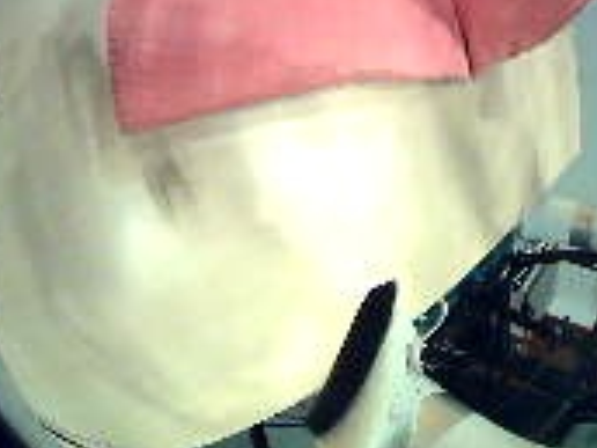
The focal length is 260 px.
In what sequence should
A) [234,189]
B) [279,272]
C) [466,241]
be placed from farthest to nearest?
[466,241] → [279,272] → [234,189]

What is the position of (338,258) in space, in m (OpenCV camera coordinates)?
(0.033, 0.031, 0.234)

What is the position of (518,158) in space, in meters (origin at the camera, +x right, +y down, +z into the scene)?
(0.341, -0.089, 0.306)

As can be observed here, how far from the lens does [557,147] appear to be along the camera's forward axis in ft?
1.191

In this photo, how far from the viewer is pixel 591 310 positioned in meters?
0.916

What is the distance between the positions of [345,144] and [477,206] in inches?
8.55

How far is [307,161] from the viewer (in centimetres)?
19.8

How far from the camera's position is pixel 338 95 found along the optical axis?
0.619 ft

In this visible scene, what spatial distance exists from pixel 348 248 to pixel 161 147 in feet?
0.538

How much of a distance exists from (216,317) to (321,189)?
13.0 centimetres

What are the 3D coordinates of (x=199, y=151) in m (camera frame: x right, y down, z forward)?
(-0.067, -0.044, 0.172)

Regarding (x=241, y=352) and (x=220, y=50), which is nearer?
(x=220, y=50)

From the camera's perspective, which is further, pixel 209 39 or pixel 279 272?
pixel 279 272

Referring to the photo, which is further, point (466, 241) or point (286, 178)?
point (466, 241)

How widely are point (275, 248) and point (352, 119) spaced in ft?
0.386

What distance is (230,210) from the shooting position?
0.626ft

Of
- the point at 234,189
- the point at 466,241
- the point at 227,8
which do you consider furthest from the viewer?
the point at 466,241

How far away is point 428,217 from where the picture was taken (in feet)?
0.853

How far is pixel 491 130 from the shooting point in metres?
0.262

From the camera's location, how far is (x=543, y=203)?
36.7 cm

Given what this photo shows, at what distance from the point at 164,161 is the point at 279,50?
10.0 cm

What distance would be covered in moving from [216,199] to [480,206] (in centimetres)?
31.1

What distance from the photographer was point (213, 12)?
11.4 centimetres
